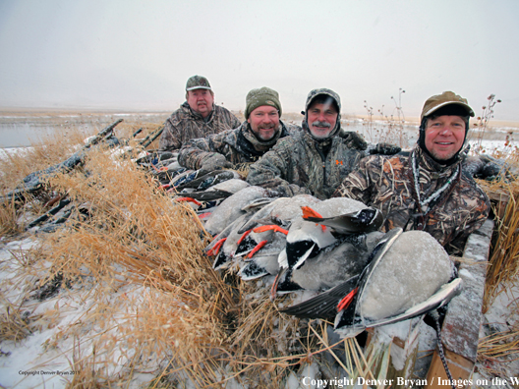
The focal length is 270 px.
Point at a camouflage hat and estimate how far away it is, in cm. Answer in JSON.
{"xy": [445, 101], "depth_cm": 119.3}
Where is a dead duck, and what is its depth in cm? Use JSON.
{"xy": [388, 285], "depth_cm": 60.7}
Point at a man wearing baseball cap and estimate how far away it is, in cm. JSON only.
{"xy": [426, 178], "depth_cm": 128.1}
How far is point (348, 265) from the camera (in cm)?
70.1
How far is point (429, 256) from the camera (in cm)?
64.2
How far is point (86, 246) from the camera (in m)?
0.894
